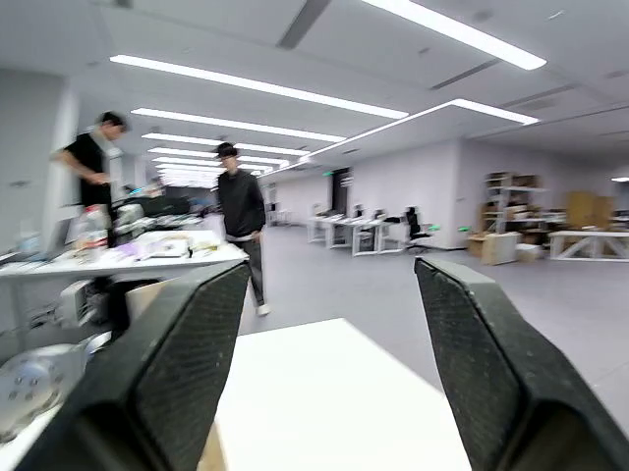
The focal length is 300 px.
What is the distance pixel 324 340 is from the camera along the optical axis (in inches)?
30.71

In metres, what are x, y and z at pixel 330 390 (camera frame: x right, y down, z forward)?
(0.006, 0.274, 0.582)

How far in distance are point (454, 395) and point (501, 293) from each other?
30 millimetres

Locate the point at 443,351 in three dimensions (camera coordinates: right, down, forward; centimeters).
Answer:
(3.2, 2.8, 8.3)

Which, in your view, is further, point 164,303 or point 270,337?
point 270,337

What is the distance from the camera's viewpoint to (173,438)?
61 mm

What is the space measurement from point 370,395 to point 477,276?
56.1 cm

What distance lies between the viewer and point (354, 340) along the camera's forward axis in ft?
2.59

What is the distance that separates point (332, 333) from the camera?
32.60 inches

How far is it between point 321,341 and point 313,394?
21.8 cm

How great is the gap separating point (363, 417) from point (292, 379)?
6.74 inches

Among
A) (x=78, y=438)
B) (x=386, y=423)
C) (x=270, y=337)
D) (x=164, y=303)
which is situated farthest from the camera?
(x=270, y=337)

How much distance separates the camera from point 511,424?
0.179 ft

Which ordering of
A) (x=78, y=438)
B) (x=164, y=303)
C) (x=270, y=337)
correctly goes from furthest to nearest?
(x=270, y=337) → (x=164, y=303) → (x=78, y=438)

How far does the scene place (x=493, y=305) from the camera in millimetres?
66

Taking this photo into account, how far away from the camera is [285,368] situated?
652 millimetres

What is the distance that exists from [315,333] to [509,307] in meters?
0.80

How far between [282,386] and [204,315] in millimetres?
581

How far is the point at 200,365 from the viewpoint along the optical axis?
7.1 centimetres

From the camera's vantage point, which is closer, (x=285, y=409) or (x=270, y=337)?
(x=285, y=409)

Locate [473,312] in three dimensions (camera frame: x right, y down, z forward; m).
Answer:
(0.032, 0.014, 0.066)

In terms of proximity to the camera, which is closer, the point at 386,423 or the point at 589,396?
the point at 589,396

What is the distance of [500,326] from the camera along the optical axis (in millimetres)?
61
